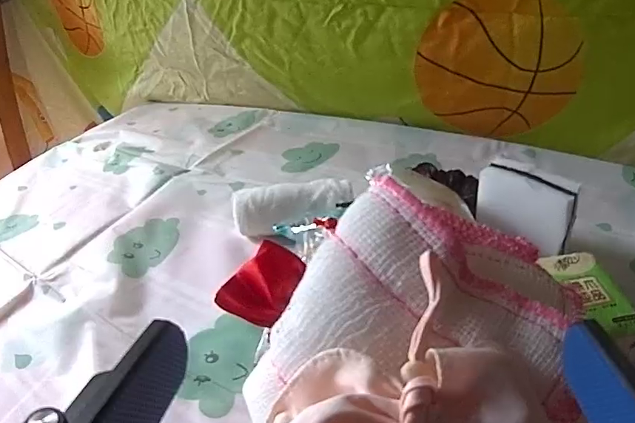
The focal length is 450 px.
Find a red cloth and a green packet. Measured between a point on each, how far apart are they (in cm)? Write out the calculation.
Red cloth: at (259, 289), depth ≈ 17.9 cm
Green packet: at (593, 293), depth ≈ 20.7 cm
Difference across the image ≈ 15.9 cm
Depth difference = 20.7 - 17.9 = 2.8 cm
Distance = sqrt(difference across the image^2 + depth difference^2) = sqrt(15.9^2 + 2.8^2) = 16.1 cm
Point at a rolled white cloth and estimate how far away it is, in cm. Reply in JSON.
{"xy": [285, 199], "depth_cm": 28.4}
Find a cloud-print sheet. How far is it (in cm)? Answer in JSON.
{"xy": [52, 267], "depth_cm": 25.1}
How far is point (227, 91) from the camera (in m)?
0.495
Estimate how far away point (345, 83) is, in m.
0.429
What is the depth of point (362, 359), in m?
0.126
